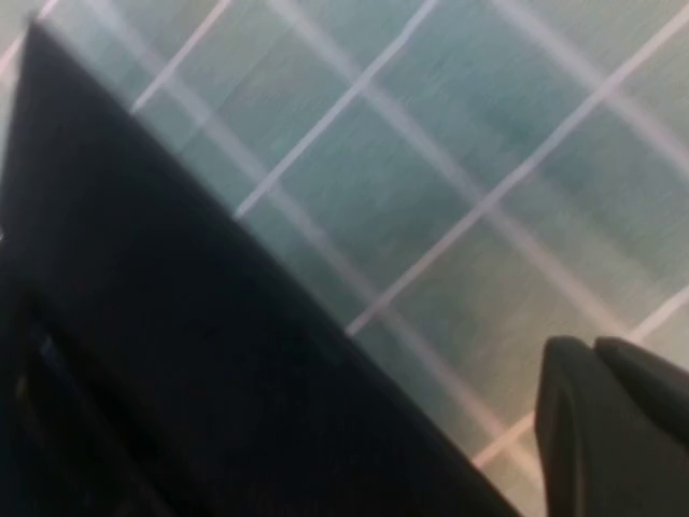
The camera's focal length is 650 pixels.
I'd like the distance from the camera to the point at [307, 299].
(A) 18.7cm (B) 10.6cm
(A)
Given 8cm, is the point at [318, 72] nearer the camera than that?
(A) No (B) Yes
(A)
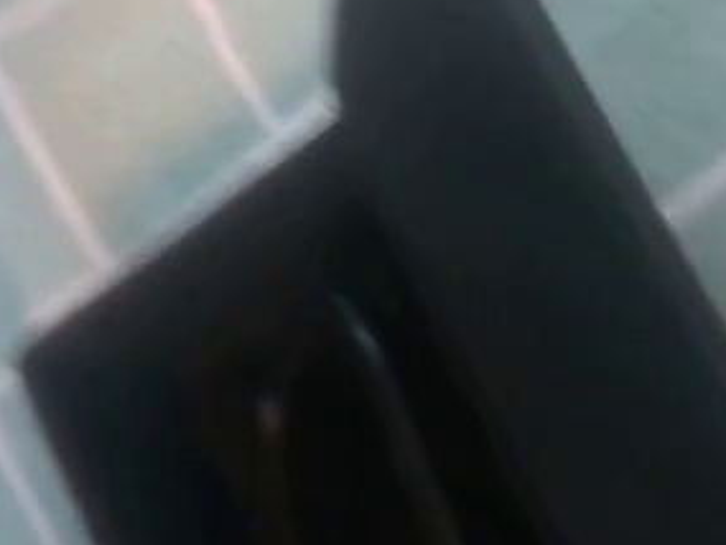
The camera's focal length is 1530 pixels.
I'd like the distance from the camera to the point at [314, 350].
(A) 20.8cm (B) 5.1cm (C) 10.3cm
(A)
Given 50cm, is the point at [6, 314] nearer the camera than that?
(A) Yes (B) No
(A)
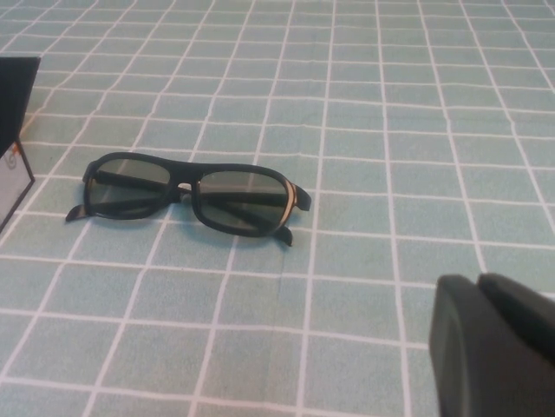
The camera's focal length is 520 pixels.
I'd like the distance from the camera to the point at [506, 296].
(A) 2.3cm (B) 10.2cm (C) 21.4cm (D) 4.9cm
(B)
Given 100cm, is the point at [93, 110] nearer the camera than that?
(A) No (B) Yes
(B)
